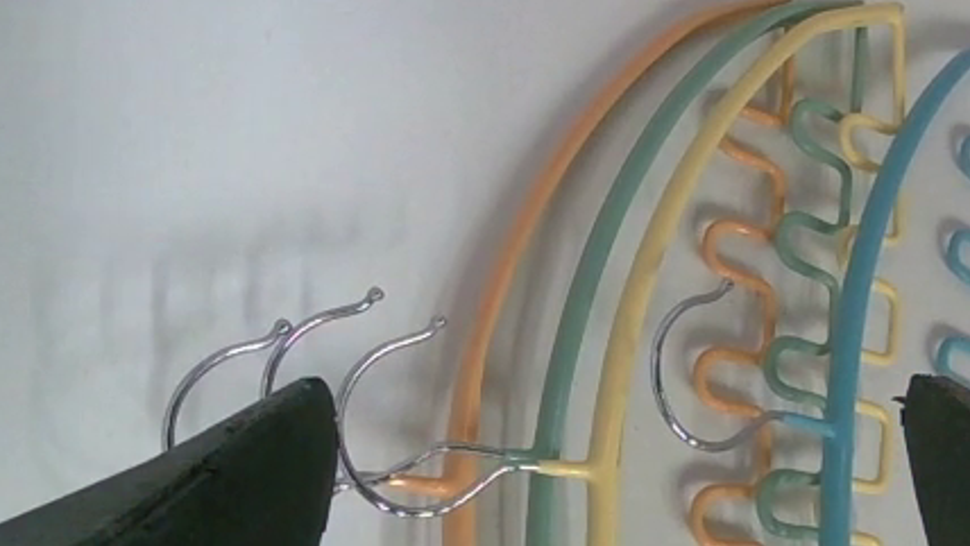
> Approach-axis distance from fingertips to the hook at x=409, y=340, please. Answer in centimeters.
8.9
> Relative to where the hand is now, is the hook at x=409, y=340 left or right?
left
